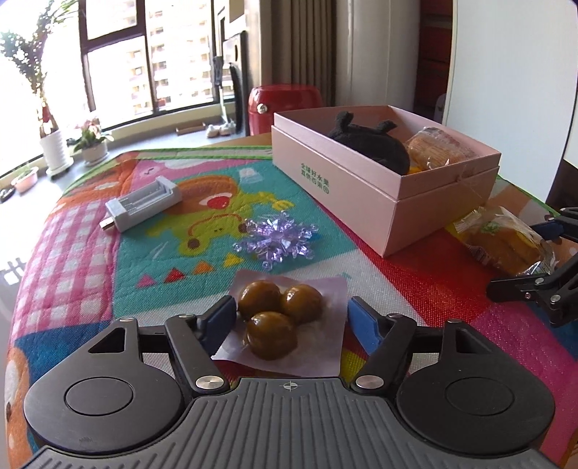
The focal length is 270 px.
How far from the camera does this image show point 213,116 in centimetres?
247.0

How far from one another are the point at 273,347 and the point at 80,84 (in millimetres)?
3045

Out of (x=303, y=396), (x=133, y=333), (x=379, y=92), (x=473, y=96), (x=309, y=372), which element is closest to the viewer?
(x=303, y=396)

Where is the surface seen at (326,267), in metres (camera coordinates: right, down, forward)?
(0.026, 0.024, 0.192)

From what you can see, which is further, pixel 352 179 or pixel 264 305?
pixel 352 179

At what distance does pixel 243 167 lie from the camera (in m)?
0.328

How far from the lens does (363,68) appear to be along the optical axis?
2.763ft

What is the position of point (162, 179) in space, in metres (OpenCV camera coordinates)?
(-0.138, -0.061, 0.272)

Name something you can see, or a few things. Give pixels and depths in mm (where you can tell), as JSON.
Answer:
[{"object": "bread", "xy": [506, 246], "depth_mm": 165}, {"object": "purple crystal snowflake", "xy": [276, 240], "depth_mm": 212}, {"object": "grey battery charger", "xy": [144, 204], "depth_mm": 247}, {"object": "black plush toy", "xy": [368, 144], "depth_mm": 226}, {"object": "red stool", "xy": [285, 104]}, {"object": "pink cardboard box", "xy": [365, 188], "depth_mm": 190}]

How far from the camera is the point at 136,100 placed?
2.189m

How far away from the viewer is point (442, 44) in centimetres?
80.0

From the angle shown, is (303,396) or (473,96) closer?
(303,396)

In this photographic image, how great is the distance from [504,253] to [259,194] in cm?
23.6

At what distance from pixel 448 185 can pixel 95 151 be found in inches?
102.89

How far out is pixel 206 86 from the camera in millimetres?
2411

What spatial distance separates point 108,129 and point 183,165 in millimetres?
2635

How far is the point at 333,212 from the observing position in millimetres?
242

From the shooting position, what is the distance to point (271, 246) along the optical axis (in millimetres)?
207
